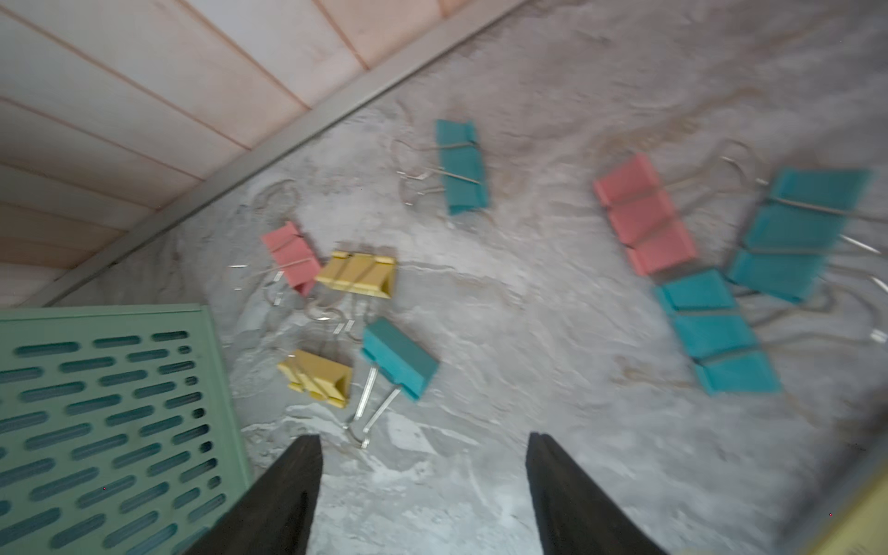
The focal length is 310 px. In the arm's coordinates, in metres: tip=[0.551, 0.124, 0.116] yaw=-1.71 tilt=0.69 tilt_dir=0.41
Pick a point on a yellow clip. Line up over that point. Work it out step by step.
Yellow clip: at (316, 374)
Going straight down, the gripper lands at: (493, 383)
Error right in the picture ≈ -0.116 m
Error up in the picture ≈ -0.001 m
Picture right, in the arm's axes = (cos(yaw), sin(yaw)) = (cos(-1.71), sin(-1.71)) = (-0.139, -0.990)
Picture up, in the arm's axes = (-sin(yaw), cos(yaw)) = (0.990, -0.139)
Move = error right × picture right + error up × picture up = -0.116 × (-0.139, -0.990) + (-0.001) × (0.990, -0.139) = (0.015, 0.115) m
Target = tip + move = (0.551, 0.124) + (0.015, 0.115) = (0.566, 0.239) m
Distance to move = √(0.015² + 0.115²) = 0.116 m
Already lined up (within 0.02 m)? 0.116 ≥ 0.02, so no
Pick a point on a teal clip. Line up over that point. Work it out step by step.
Teal clip: at (732, 365)
Going straight down, the gripper lands at: (493, 383)
Error right in the picture ≈ 0.109 m
Error up in the picture ≈ 0.018 m
Picture right, in the arm's axes = (cos(yaw), sin(yaw)) = (cos(-1.71), sin(-1.71)) = (-0.139, -0.990)
Picture up, in the arm's axes = (-sin(yaw), cos(yaw)) = (0.990, -0.139)
Move = error right × picture right + error up × picture up = 0.109 × (-0.139, -0.990) + 0.018 × (0.990, -0.139) = (0.003, -0.110) m
Target = tip + move = (0.551, 0.124) + (0.003, -0.110) = (0.554, 0.014) m
Distance to move = √(0.003² + (-0.110)²) = 0.110 m
Already lined up (within 0.02 m)? 0.110 ≥ 0.02, so no
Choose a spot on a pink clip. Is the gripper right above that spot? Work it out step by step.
Pink clip: at (294, 257)
Going straight down, the gripper lands at: (493, 383)
Error right in the picture ≈ -0.143 m
Error up in the picture ≈ 0.075 m
Picture right, in the arm's axes = (cos(yaw), sin(yaw)) = (cos(-1.71), sin(-1.71)) = (-0.139, -0.990)
Picture up, in the arm's axes = (-sin(yaw), cos(yaw)) = (0.990, -0.139)
Move = error right × picture right + error up × picture up = -0.143 × (-0.139, -0.990) + 0.075 × (0.990, -0.139) = (0.094, 0.131) m
Target = tip + move = (0.551, 0.124) + (0.094, 0.131) = (0.645, 0.255) m
Distance to move = √(0.094² + 0.131²) = 0.161 m
Lined up (within 0.02 m)? 0.161 ≥ 0.02, so no
